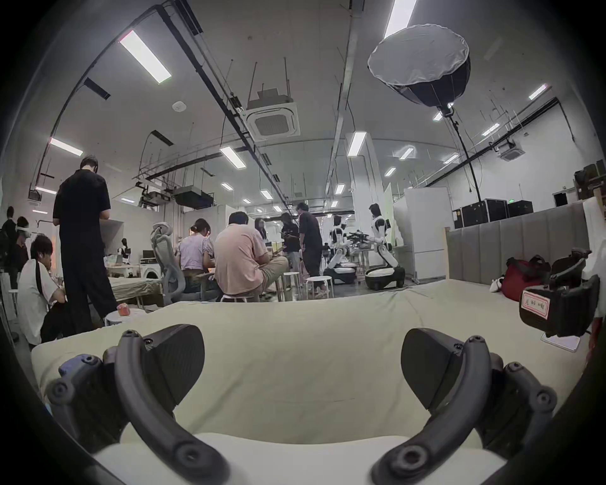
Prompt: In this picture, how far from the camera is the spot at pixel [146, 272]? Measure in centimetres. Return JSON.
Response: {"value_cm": 197.4}

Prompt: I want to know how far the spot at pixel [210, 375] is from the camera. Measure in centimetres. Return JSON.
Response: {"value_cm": 32.4}

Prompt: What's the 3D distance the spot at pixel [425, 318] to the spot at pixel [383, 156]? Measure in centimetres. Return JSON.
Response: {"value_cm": 729.2}

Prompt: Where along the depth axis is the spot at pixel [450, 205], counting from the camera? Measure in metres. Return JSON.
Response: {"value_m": 2.650}

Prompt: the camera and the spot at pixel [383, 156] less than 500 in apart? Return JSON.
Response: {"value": true}

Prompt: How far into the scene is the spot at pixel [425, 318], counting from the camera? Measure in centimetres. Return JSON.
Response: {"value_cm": 53.7}

